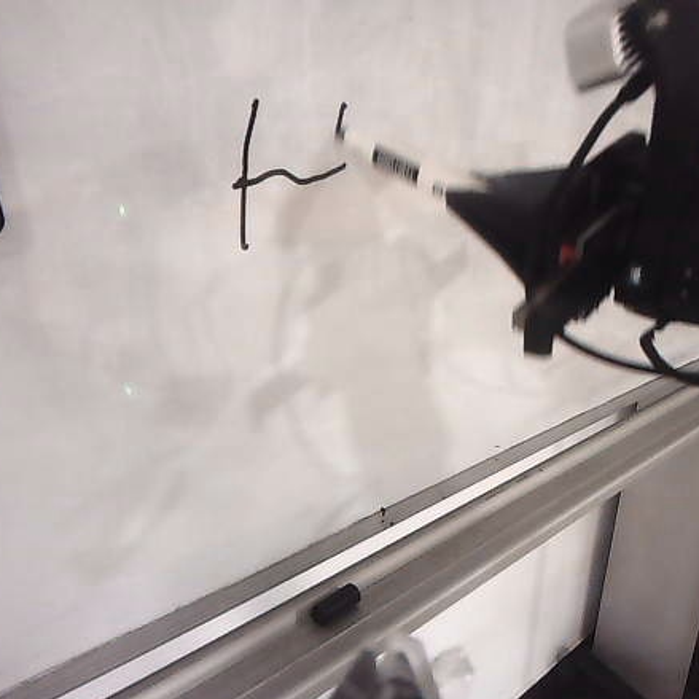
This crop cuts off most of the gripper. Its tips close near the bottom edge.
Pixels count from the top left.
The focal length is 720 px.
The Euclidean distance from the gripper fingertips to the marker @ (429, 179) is 30.2 centimetres.
